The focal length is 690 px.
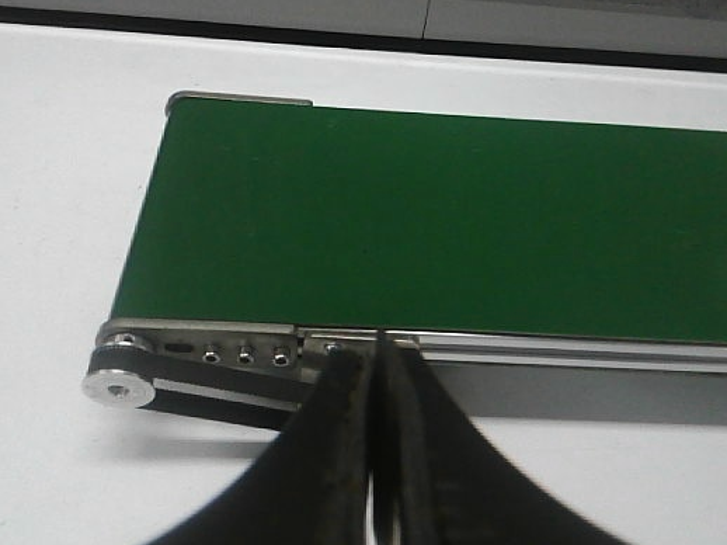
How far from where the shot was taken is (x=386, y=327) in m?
0.30

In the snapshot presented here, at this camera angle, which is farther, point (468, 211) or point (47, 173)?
point (47, 173)

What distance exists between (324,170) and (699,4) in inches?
13.86

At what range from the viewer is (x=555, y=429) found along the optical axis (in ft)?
1.15

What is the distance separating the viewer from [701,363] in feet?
1.02

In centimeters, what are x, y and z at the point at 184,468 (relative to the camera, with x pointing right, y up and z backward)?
(-8.2, -8.9, -32.2)

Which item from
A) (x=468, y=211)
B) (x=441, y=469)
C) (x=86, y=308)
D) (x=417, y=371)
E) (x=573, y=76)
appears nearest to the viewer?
(x=441, y=469)

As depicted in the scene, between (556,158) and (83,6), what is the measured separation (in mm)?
384

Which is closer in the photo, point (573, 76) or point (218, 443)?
point (218, 443)

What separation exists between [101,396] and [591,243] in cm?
23.2

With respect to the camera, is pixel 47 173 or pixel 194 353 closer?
pixel 194 353

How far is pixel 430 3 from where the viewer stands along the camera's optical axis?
20.51 inches

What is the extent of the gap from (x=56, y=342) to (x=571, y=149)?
0.958ft

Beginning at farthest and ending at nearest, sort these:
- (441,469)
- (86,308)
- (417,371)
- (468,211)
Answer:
(86,308) > (468,211) > (417,371) > (441,469)

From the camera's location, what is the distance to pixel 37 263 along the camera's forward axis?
38.6cm

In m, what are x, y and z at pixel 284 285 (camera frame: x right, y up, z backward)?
(-0.035, -0.006, -0.305)

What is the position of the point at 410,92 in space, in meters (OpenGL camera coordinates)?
(0.036, 0.137, -0.517)

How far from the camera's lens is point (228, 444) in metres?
0.33

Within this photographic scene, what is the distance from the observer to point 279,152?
36.0 cm

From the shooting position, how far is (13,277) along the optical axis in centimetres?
37.9

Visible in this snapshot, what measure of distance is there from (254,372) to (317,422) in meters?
0.20

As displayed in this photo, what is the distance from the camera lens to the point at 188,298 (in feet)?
0.97

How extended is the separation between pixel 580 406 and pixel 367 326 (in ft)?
0.44
